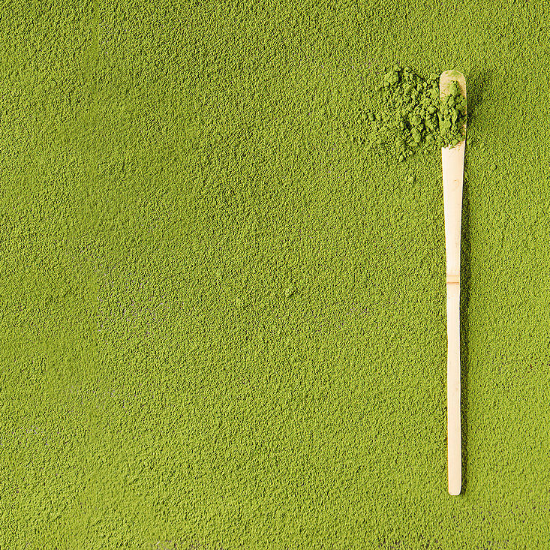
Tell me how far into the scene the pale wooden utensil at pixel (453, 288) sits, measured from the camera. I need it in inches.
Roughly 9.6 in
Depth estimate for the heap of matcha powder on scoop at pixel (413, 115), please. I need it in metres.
Roughly 0.244 m
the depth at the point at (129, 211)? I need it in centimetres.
Roughly 25.4 cm
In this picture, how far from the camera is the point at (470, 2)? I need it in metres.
Roughly 0.251 m
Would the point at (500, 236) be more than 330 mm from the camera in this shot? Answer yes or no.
No
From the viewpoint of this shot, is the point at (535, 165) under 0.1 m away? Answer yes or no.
No
